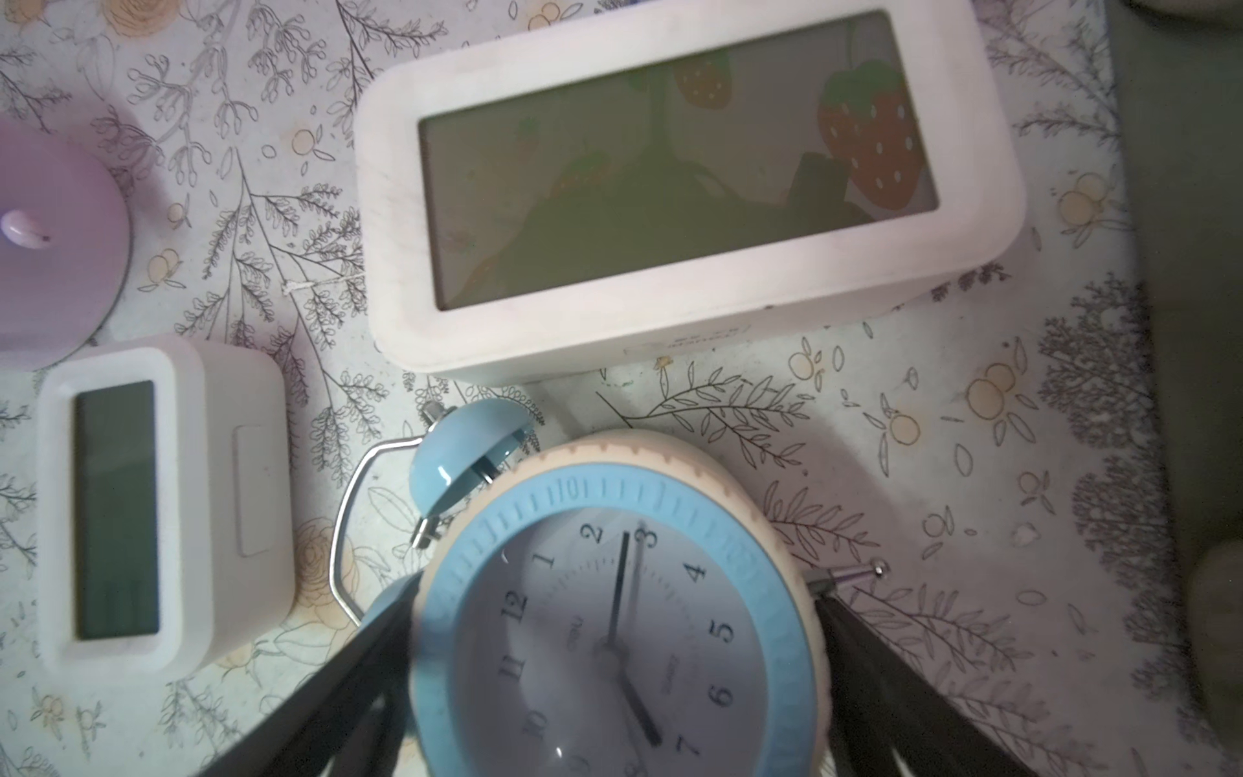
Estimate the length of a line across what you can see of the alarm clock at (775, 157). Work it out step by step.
True size: about 13.9 cm
Opposite edges: (362, 234), (1003, 115)
Apparent size = sqrt((1003 - 362)^2 + (234 - 115)^2) = 652 px
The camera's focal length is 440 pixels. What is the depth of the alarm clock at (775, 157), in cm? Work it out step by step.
Distance from the camera = focal length * true size / apparent size = 440 * 13.9 / 652 = 9.4 cm
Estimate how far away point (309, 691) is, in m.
0.069
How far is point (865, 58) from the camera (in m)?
0.094
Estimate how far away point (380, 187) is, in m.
0.101
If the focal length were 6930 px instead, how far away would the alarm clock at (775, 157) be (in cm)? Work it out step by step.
Distance from the camera = focal length * true size / apparent size = 6930 * 13.9 / 652 = 147.7 cm
